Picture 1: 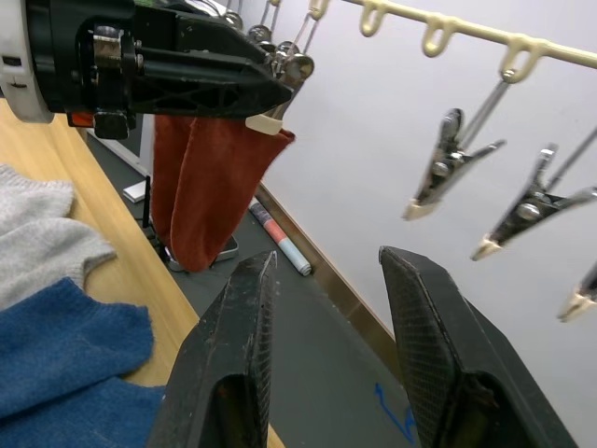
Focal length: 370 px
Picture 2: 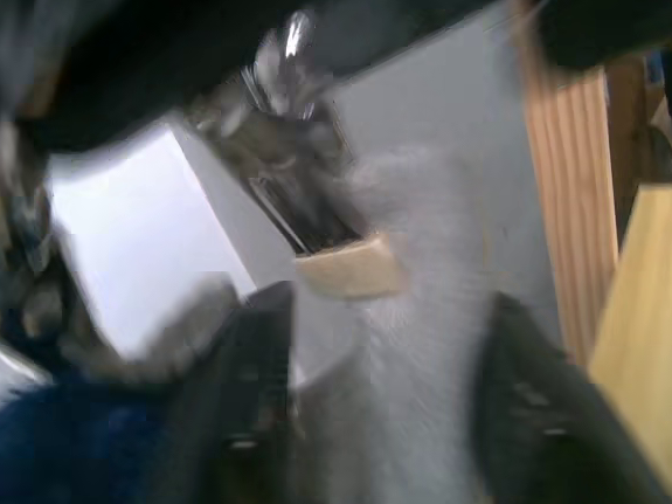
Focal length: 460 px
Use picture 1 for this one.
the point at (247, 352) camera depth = 0.062 meters
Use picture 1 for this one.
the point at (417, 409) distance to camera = 0.074 meters
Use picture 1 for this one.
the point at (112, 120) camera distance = 0.158 meters
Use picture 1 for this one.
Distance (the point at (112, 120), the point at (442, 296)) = 0.151 meters
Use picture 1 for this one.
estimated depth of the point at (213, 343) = 0.065 meters
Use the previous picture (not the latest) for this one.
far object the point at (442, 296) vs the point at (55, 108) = the point at (55, 108)
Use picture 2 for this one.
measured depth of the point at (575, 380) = 0.069 meters
